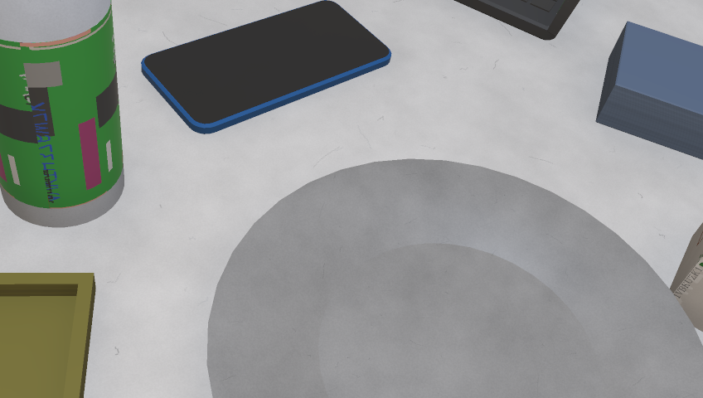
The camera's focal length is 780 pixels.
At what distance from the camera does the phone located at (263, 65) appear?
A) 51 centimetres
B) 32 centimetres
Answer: A
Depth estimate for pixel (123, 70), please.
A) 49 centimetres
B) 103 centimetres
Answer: A
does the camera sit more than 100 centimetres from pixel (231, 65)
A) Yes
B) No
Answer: B
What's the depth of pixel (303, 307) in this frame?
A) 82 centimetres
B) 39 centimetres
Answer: B
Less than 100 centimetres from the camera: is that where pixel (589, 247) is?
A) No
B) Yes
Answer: B
